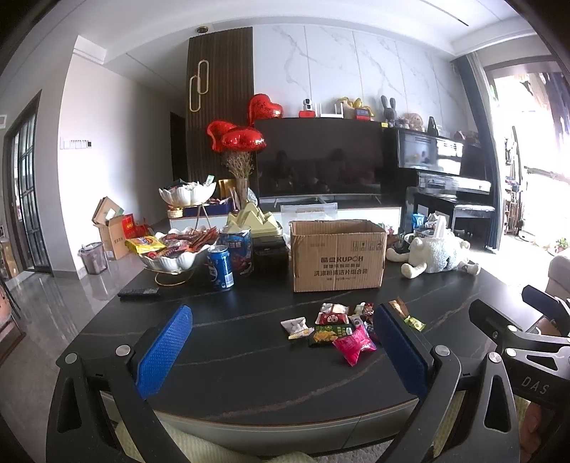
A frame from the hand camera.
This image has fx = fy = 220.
pixel (380, 78) depth estimate (mm) = 1619
d_depth(pixel (352, 148), pixel (301, 279)) (mm) = 1241
sensor-to-pixel (214, 412) distance (mm) = 235
deeper object, pixel (301, 423) vs pixel (285, 258) = pixel (285, 258)
measured depth of pixel (468, 235) (mm) = 1852
pixel (214, 412) to pixel (301, 423) dist (mm) = 125
true distance pixel (380, 78) to pixel (352, 148) (mm) = 950
